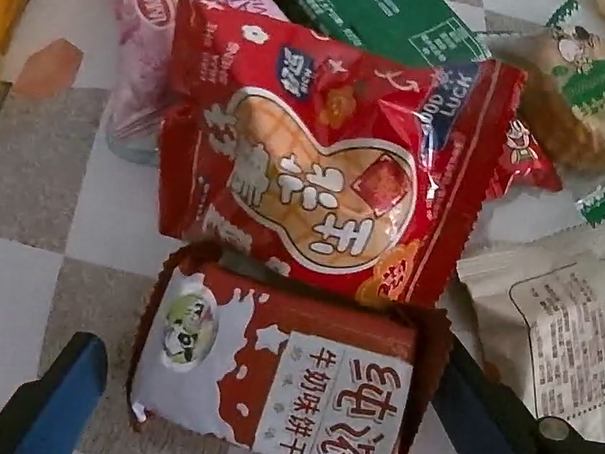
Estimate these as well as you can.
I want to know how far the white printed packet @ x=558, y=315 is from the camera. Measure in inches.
approx. 4 in
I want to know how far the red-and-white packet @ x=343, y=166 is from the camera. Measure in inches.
approx. 4 in
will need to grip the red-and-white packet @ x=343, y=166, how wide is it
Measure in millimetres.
approx. 55 mm
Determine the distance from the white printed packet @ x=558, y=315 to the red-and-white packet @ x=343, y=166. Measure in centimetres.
approx. 7 cm
